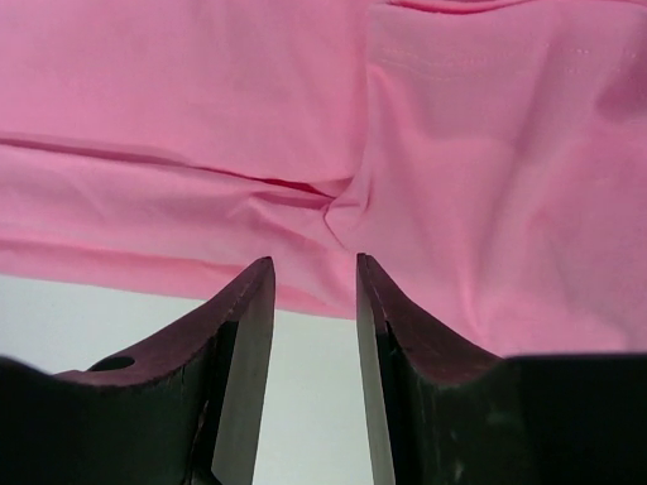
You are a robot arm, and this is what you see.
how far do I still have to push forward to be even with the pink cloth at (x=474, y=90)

2.9 inches

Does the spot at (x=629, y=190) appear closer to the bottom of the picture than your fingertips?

no

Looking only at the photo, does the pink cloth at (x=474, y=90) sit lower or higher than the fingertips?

higher

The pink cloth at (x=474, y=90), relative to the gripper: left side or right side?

right

